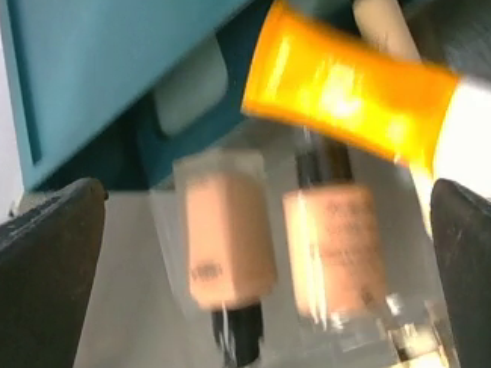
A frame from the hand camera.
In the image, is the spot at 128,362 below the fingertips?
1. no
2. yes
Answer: 2.
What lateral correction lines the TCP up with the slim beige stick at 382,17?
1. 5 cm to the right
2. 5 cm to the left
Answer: 1.
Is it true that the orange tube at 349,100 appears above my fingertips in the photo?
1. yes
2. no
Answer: 1.
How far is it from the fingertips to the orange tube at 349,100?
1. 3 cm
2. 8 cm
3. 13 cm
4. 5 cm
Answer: 2.
